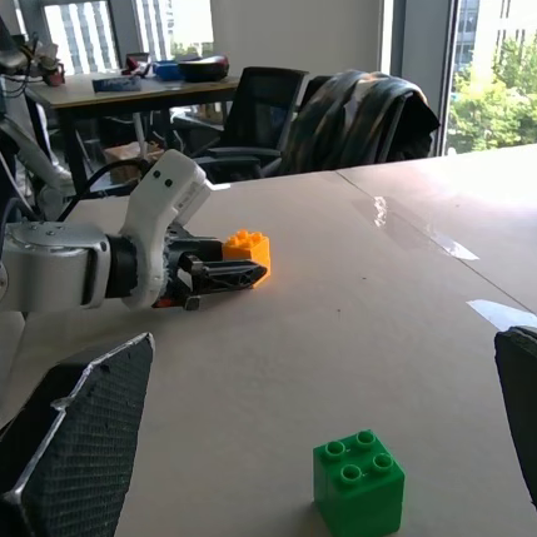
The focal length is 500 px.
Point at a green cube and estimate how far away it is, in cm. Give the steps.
Location: (358, 478)
Opposite edges: (340, 440), (379, 535)
Size in pixels = sqrt((379 - 340)^2 + (535 - 440)^2) = 103 px
True size: about 4.7 cm
Distance = focal length * true size / size in pixels = 500 * 4.7 / 103 = 22.8 cm
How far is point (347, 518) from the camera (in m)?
0.21
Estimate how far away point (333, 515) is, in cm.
22.1
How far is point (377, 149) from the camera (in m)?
1.01
